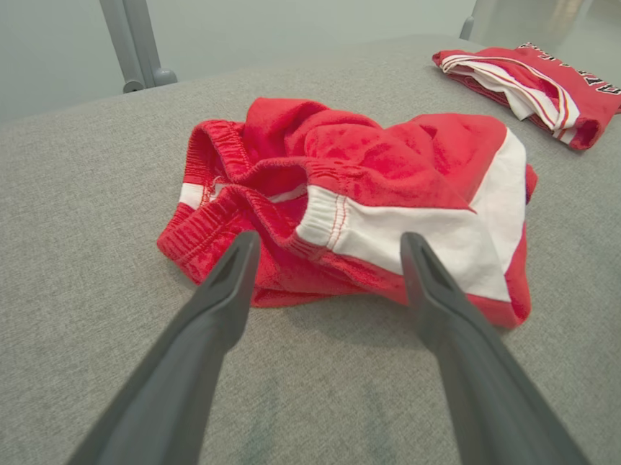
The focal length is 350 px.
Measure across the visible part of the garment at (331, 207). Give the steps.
Physical span: about 21.0 cm
Edge pixels: (180, 195), (523, 223)
Span in the image = sqrt((523 - 180)^2 + (223 - 195)^2) = 344 px
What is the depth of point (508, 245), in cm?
20.1
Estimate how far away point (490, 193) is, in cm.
20.9
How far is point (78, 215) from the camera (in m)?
0.220
